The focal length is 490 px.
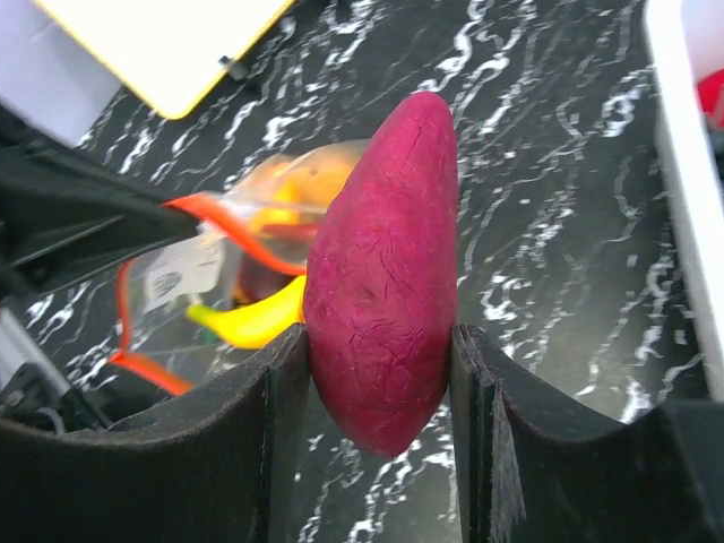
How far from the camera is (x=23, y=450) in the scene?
0.041 m

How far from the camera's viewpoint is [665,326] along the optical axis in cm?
35.3

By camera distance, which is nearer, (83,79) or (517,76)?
(517,76)

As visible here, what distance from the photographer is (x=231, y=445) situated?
0.077 m

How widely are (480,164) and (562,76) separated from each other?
11.3 centimetres

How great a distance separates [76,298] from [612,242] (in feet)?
1.893

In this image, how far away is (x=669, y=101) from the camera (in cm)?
25.8

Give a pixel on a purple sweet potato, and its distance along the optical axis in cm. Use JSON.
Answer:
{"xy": [386, 272], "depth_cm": 12.8}

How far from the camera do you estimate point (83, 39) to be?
0.551m

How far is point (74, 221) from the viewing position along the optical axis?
0.769 ft

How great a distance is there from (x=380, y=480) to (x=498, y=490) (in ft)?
1.161

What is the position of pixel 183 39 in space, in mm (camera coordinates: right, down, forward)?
(-194, -255, 557)

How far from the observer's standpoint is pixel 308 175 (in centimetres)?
43.4

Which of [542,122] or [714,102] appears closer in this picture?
[714,102]

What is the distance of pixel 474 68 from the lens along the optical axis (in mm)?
476

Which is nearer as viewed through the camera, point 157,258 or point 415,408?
point 415,408

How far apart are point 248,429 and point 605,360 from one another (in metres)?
0.350

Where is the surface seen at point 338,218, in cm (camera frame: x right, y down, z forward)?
(-0.6, -1.5, 14.0)
